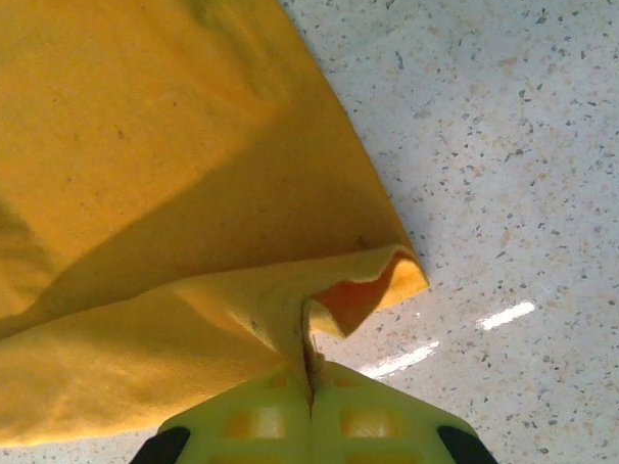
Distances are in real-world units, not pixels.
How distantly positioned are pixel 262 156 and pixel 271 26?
59 mm

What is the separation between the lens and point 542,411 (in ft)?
0.635

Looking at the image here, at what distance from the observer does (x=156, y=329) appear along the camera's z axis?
20.6cm

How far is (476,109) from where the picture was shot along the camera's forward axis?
0.575 ft

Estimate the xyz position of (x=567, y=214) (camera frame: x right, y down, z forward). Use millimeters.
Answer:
(114, -8, 177)

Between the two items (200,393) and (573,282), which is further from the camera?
(200,393)

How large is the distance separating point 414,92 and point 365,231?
66mm

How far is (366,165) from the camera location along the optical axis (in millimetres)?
185

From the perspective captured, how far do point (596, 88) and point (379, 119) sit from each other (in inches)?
3.53

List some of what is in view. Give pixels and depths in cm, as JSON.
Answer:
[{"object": "fabric", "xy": [131, 139], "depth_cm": 19.9}]

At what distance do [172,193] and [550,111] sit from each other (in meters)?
0.178

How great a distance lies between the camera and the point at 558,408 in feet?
0.630

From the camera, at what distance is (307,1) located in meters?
0.178

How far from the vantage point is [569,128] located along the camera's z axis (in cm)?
17.1

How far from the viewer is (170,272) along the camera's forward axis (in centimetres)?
21.1

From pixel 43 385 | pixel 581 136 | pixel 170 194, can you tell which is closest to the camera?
pixel 581 136

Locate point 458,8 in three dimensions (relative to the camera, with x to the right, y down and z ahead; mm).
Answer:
(63, -95, 170)

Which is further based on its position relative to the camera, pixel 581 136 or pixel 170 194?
pixel 170 194
